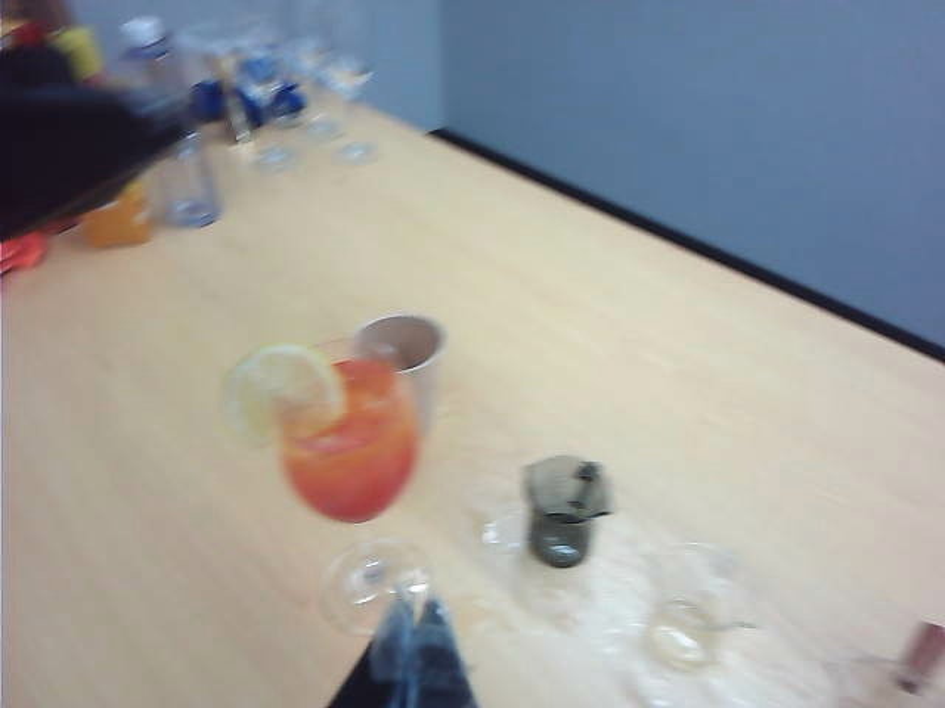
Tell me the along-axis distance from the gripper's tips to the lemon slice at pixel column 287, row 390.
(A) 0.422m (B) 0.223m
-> B
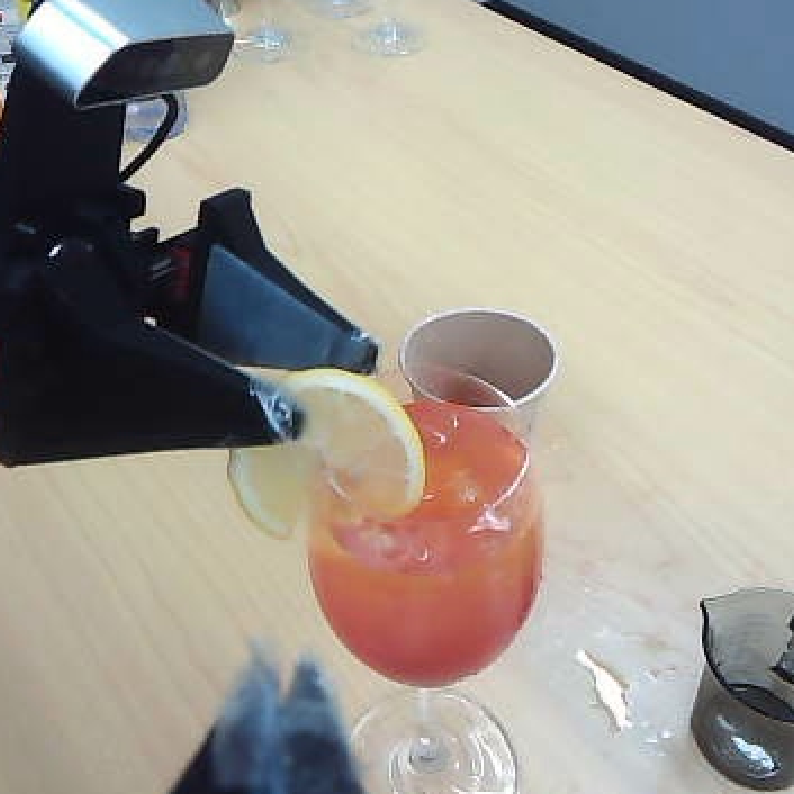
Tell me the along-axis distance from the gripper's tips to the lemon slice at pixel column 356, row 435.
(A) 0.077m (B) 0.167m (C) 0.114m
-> B
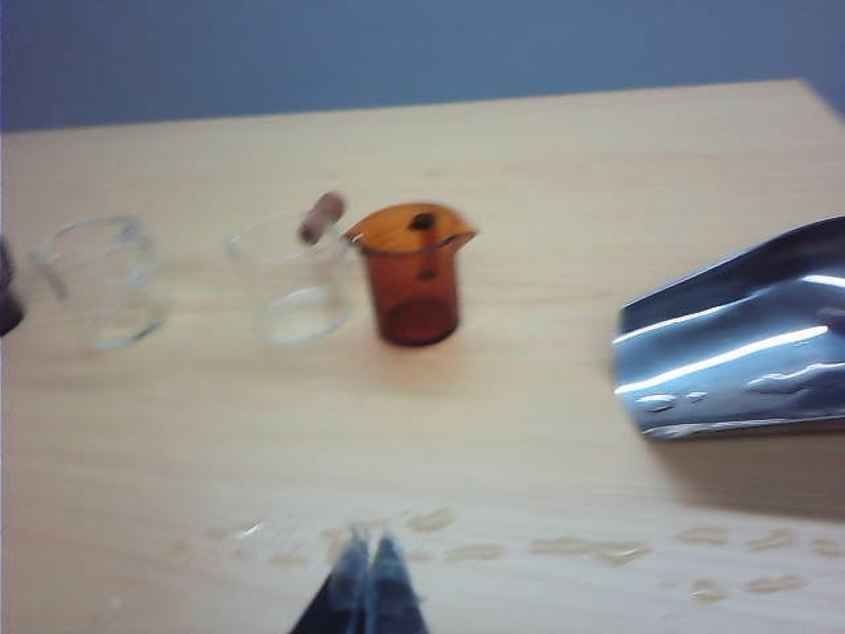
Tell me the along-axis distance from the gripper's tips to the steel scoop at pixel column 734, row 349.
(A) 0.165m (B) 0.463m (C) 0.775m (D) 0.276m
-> A
